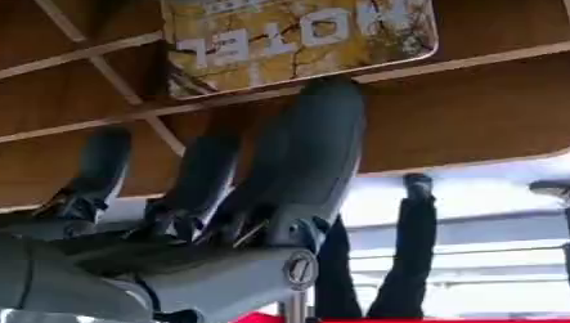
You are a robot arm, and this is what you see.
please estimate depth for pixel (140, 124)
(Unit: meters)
Around 0.20m.
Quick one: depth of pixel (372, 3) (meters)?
Roughly 0.12m from the viewpoint.
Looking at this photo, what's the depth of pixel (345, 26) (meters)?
Roughly 0.12m.
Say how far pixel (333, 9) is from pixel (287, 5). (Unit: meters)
Estimated: 0.01m.
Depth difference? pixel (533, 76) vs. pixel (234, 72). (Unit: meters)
About 0.04m further away.
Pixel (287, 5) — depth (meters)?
Pixel (287, 5) sits about 0.12m away.
